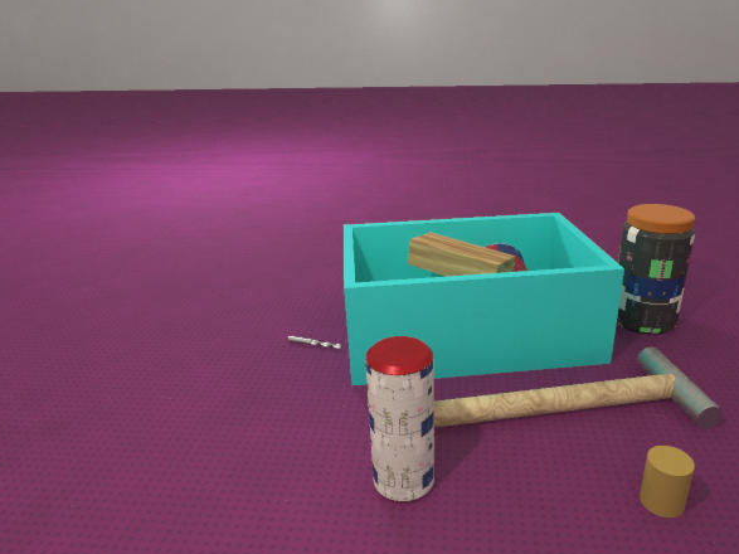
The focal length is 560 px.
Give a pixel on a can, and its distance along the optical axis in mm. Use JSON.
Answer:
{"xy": [402, 417], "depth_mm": 426}

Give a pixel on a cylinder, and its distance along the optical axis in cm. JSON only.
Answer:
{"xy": [666, 481], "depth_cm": 41.7}

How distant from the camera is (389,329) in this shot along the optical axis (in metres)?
0.60

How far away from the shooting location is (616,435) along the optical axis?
0.52 metres

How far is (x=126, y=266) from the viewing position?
98.6 cm

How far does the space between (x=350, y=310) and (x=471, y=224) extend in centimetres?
25.3

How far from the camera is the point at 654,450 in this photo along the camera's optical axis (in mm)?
439

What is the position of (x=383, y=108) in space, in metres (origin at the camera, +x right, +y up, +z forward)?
(0.071, 0.798, 2.660)

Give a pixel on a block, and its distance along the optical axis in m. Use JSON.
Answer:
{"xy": [456, 257], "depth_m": 0.643}

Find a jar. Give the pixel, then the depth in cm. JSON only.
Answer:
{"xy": [654, 267], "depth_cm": 64.1}

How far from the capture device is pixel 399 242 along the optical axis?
2.491 feet

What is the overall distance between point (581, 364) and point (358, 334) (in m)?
0.26

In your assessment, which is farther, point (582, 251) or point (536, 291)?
point (582, 251)

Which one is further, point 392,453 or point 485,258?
point 485,258

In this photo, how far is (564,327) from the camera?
23.92 inches

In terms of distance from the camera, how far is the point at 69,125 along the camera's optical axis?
250.9cm

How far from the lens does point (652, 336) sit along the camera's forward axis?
2.220ft

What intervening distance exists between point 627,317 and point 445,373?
255mm

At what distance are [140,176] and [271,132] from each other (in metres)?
0.69

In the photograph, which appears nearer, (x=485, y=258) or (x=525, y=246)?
(x=485, y=258)

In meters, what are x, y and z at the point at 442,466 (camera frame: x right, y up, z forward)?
(0.067, -0.171, 0.501)
